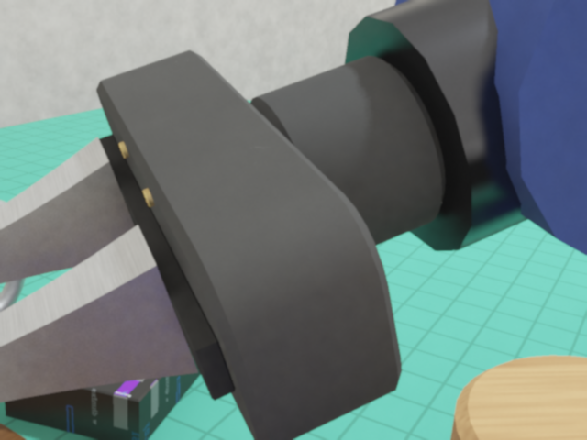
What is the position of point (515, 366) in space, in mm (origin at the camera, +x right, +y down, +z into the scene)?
(43, 29, 145)

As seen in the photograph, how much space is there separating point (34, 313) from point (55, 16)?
2593 millimetres

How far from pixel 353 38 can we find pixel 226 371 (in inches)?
4.98

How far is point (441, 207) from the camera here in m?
0.232

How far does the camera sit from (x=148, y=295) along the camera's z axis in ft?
0.591

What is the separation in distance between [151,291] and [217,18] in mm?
3058

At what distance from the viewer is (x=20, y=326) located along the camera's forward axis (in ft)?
0.595

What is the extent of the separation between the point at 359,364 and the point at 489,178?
0.072m

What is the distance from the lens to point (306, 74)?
3.620 metres

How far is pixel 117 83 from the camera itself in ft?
0.822

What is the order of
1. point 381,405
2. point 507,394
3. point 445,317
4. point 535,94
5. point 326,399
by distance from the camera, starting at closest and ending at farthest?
point 507,394 < point 326,399 < point 535,94 < point 381,405 < point 445,317

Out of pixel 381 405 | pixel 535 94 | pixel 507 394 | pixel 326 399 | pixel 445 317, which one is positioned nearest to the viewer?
pixel 507 394

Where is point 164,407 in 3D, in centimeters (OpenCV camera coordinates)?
(-6.4, 9.4, 37.0)

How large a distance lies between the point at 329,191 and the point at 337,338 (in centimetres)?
3.3

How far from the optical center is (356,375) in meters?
0.169

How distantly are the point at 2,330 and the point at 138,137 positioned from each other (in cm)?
6.4

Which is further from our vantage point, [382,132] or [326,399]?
[382,132]

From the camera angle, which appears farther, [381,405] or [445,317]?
[445,317]

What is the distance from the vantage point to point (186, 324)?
17.2 centimetres

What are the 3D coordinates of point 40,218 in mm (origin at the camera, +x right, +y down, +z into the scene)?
(-78, 0, 228)

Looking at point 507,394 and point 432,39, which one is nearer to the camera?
point 507,394

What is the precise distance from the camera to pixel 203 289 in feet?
0.504

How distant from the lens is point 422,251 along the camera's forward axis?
2.020 feet
